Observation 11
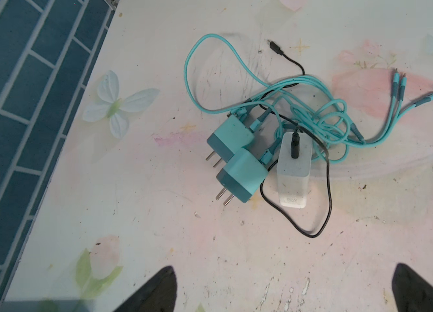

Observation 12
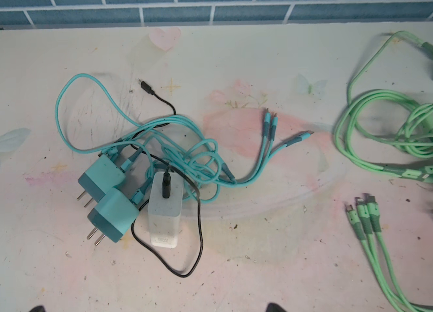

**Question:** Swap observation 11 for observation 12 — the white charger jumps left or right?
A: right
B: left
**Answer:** B

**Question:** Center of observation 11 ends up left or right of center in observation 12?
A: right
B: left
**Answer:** B

